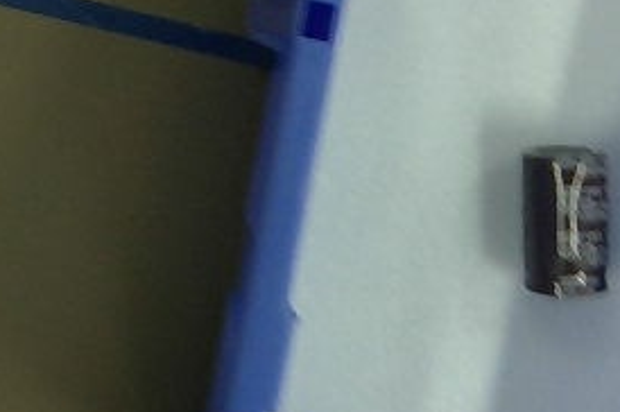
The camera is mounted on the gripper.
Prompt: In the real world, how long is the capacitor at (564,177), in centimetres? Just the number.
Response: 6.0

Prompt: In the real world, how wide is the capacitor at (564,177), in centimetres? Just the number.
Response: 3.2

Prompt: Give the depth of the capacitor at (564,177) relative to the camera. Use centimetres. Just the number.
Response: 40.7

